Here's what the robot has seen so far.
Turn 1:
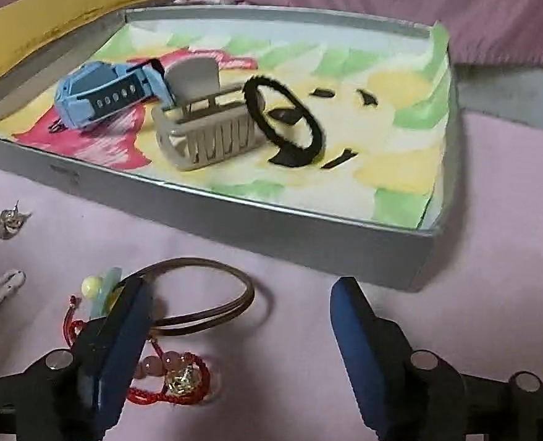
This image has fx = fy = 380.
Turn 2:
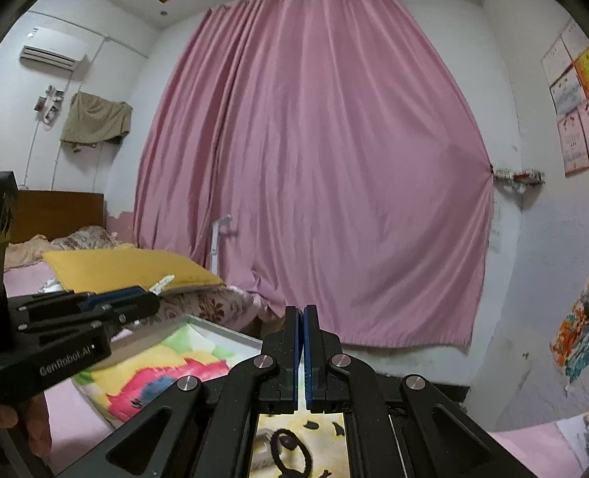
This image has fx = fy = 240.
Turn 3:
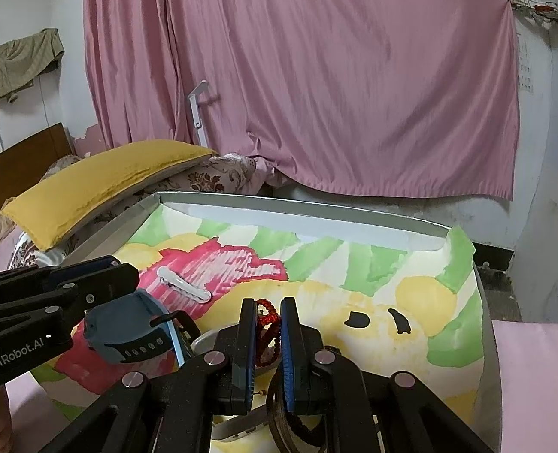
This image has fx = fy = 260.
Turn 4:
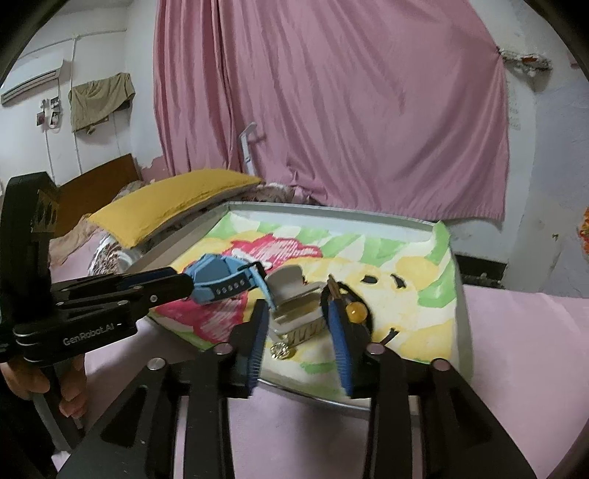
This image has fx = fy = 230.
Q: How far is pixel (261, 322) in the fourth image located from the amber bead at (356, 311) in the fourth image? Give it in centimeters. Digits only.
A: 9.2
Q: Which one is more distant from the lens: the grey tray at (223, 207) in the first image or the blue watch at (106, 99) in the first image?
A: blue watch
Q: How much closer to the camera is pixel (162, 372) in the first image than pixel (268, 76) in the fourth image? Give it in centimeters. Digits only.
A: 90.1
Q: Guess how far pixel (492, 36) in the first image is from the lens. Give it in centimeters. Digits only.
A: 95.8
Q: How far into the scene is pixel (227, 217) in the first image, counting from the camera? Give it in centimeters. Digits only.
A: 15.2
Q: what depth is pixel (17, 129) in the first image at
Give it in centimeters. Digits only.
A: 25.1
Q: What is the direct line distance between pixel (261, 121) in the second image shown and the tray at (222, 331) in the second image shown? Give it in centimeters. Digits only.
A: 130.0
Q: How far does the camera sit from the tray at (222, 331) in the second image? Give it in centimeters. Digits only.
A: 37.9
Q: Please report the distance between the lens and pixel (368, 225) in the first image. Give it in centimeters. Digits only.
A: 12.8
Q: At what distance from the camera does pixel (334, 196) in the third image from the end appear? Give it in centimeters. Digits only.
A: 123.8
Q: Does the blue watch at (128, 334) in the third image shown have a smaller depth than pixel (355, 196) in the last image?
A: Yes
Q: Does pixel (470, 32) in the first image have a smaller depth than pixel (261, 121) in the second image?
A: Yes
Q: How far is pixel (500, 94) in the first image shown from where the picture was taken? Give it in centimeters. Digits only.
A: 111.7
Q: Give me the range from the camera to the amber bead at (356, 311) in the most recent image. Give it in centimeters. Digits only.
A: 16.3
